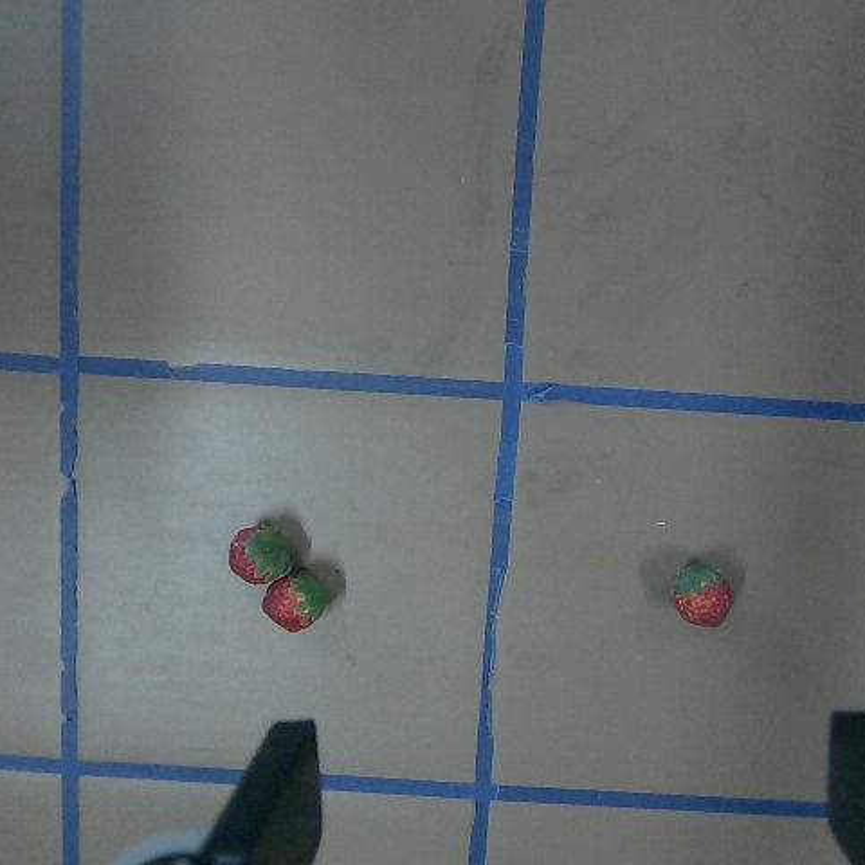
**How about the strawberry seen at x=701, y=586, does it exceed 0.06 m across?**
No

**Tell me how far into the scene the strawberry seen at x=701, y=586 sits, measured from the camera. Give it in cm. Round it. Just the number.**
45

